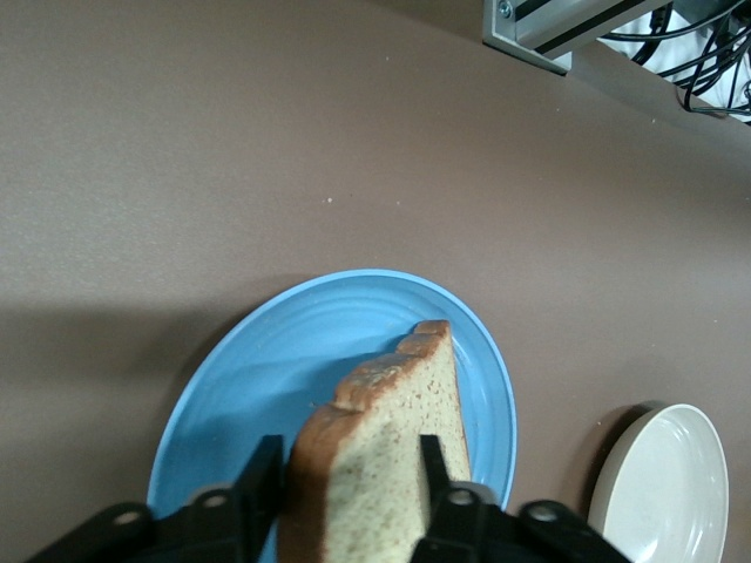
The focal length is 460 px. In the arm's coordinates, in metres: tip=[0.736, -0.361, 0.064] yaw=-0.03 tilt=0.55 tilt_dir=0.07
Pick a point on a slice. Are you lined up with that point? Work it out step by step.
Slice: pixel (356, 507)
Where the gripper would land: (350, 458)
Gap right in the picture ≈ -0.006 m
Gap up in the picture ≈ -0.010 m
Picture right, in the arm's axes = (cos(yaw), sin(yaw)) = (cos(-0.03), sin(-0.03)) = (1.000, -0.030)
Picture up, in the arm's axes = (-sin(yaw), cos(yaw)) = (0.030, 1.000)
Move = gap right * picture right + gap up * picture up = -0.006 * (1.000, -0.030) + (-0.010) * (0.030, 1.000) = (-0.006, -0.010) m
New position = tip + move = (0.736, -0.361) + (-0.006, -0.010) = (0.730, -0.371) m
Length of the move = sqrt((-0.006)^2 + (-0.010)^2) = 0.012 m
Lined up (within 0.02 m)? 0.012 < 0.02, so yes
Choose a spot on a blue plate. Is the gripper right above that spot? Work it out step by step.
Blue plate: pixel (277, 366)
Where the gripper would land: (350, 458)
Gap right in the picture ≈ -0.004 m
Gap up in the picture ≈ 0.023 m
Picture right, in the arm's axes = (cos(yaw), sin(yaw)) = (cos(-0.03), sin(-0.03)) = (1.000, -0.030)
Picture up, in the arm's axes = (-sin(yaw), cos(yaw)) = (0.030, 1.000)
Move = gap right * picture right + gap up * picture up = -0.004 * (1.000, -0.030) + 0.023 * (0.030, 1.000) = (-0.003, 0.023) m
New position = tip + move = (0.736, -0.361) + (-0.003, 0.023) = (0.733, -0.338) m
Length of the move = sqrt((-0.003)^2 + 0.023^2) = 0.023 m
Lined up (within 0.02 m)? 0.023 >= 0.02, so no
